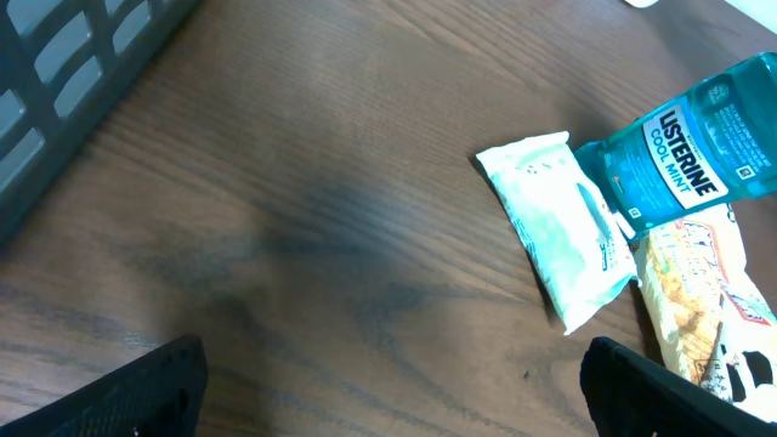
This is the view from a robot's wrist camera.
The axial distance from the jaws to the teal mouthwash bottle is 5.7 in.
Ignoring sideways offset, the white wipes pack at (554,204) is ahead of the fingertips along the gripper's axis by 5.9 in.
Compared with the jaws, the teal mouthwash bottle is off to the right.
The lateral move that lines the hand up with the white wipes pack at (554,204) is 4.0 in to the right.
